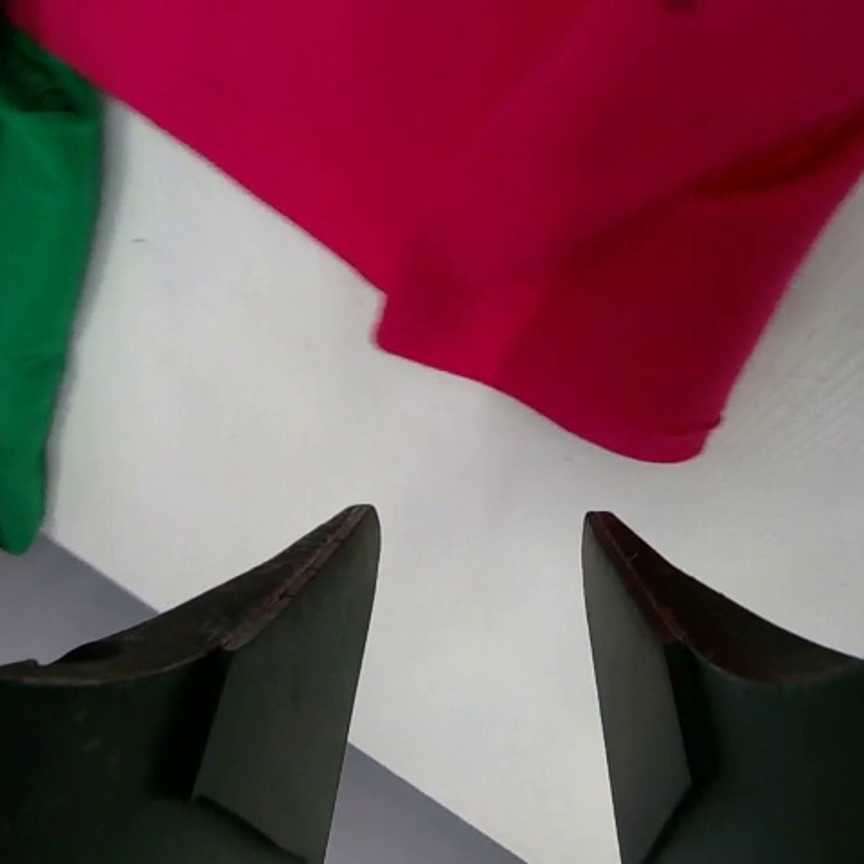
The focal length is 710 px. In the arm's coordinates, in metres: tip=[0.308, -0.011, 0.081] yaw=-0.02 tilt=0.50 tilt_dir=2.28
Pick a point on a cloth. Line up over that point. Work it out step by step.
Cloth: at (35, 153)
Spot straight below the gripper: (546, 423)
Error right in the image ≈ -0.145 m
Error up in the image ≈ 0.063 m
Image right, in the arm's axes = (cos(yaw), sin(yaw)) = (cos(-0.02), sin(-0.02)) = (1.000, -0.020)
Image up, in the arm's axes = (-sin(yaw), cos(yaw)) = (0.020, 1.000)
Move = error right × image right + error up × image up = -0.145 × (1.000, -0.020) + 0.063 × (0.020, 1.000) = (-0.144, 0.066) m
Goal = tip + move = (0.308, -0.011) + (-0.144, 0.066) = (0.164, 0.055) m
Distance to move = √((-0.144)² + 0.066²) = 0.158 m
Lined up to begin with (within 0.02 m)? 0.158 ≥ 0.02, so no
